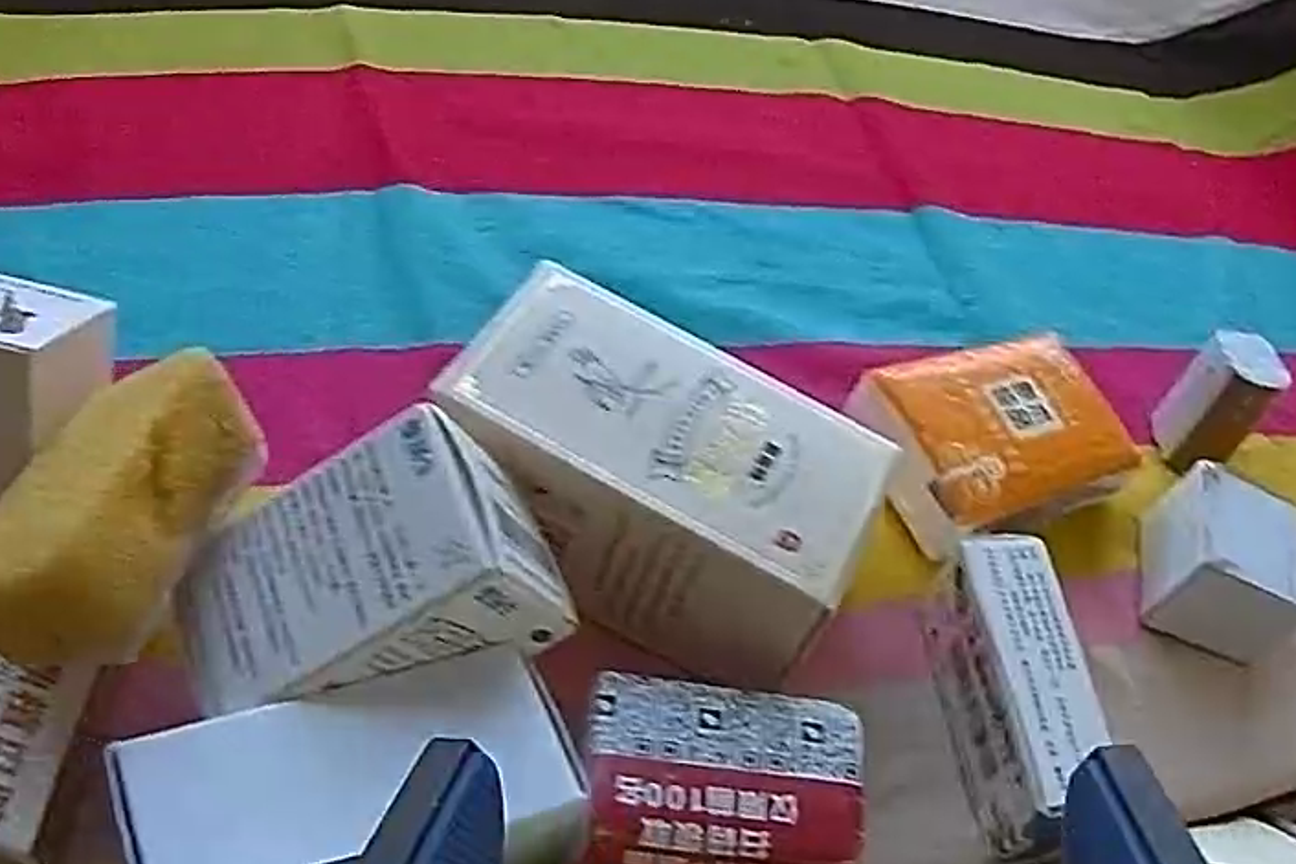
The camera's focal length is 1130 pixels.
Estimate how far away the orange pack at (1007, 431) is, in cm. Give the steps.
Actual span: about 5.6 cm
Edge pixels: (941, 354), (1072, 508)
Span in the image = sqrt((1072 - 941)^2 + (508 - 354)^2) = 202 px
Distance from the camera = focal length * actual span / span in the image = 1130 * 5.6 / 202 = 31.3 cm
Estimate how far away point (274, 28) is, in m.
0.36
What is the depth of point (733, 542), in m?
0.23
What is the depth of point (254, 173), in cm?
31.4
